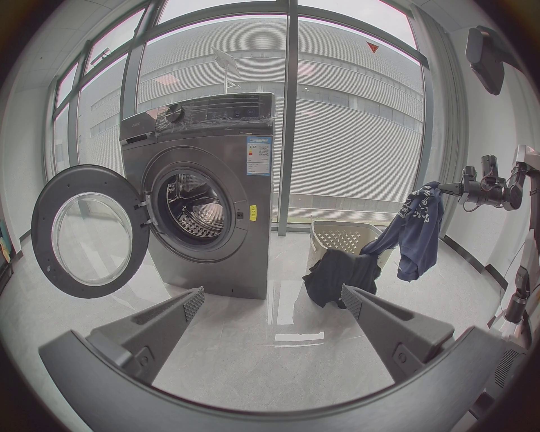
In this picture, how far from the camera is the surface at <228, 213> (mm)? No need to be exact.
About 476 mm.

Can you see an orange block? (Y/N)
N.

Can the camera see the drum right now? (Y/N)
Y.

